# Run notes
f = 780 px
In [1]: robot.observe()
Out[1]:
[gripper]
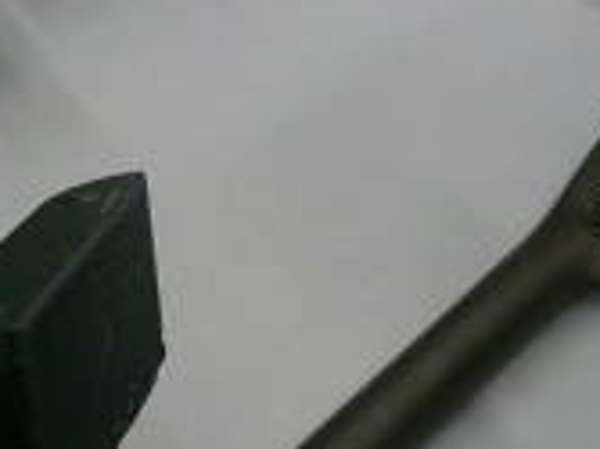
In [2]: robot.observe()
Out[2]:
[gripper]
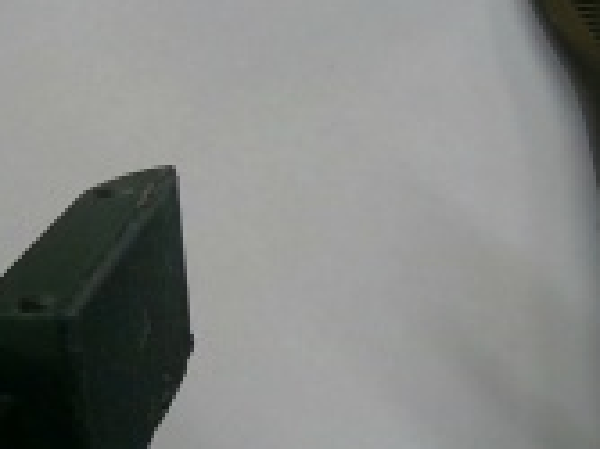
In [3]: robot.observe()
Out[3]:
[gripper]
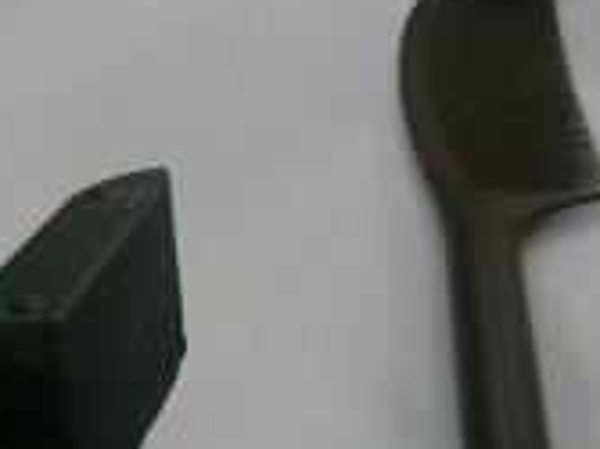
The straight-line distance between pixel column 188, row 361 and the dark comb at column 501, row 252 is 0.085 meters.
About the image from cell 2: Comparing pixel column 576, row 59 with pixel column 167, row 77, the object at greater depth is pixel column 167, row 77.
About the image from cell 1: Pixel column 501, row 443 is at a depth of 0.171 meters.
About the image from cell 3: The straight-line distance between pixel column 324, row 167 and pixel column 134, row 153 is 0.065 meters.
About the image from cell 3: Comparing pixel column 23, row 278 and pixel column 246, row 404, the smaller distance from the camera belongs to pixel column 23, row 278.
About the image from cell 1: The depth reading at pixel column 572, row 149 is 0.211 meters.
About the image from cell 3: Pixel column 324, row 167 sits 0.234 meters from the camera.
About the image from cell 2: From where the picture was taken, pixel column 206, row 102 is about 0.223 meters away.
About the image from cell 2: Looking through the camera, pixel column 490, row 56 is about 0.202 meters away.
